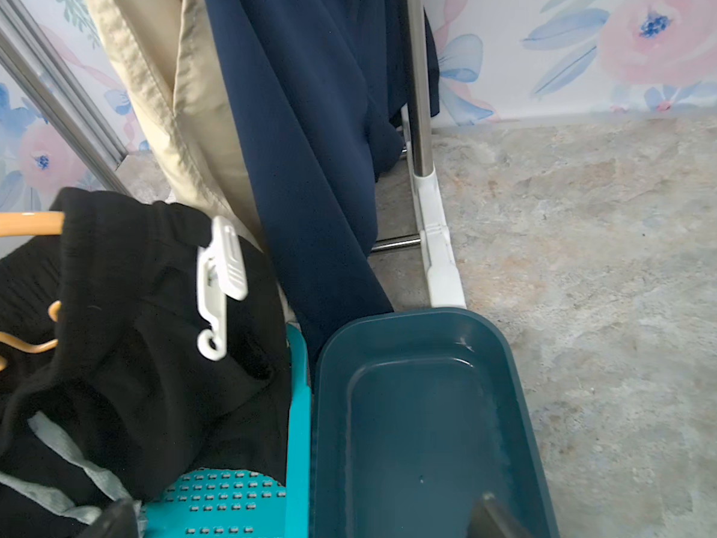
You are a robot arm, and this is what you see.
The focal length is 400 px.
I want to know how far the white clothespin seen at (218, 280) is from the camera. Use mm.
196 mm
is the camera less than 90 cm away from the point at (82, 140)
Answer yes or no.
Yes
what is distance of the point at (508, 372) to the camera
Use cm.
33.8 cm
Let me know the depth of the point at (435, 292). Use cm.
41.4 cm
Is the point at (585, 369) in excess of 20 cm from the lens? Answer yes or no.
Yes
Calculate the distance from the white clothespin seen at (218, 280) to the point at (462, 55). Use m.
0.523 m
